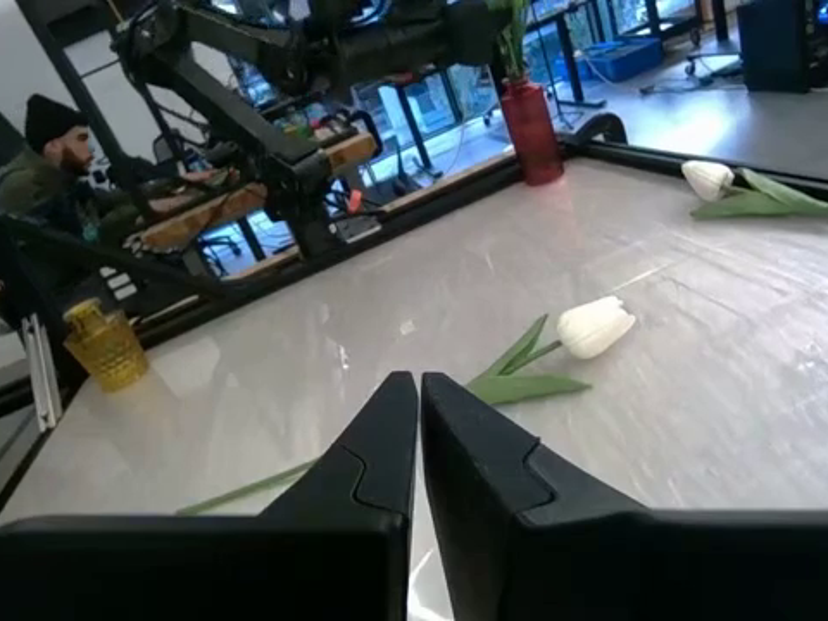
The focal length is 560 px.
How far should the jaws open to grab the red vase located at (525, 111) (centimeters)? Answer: 4.6 centimeters.
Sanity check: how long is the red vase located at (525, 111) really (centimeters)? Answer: 12.3 centimeters.
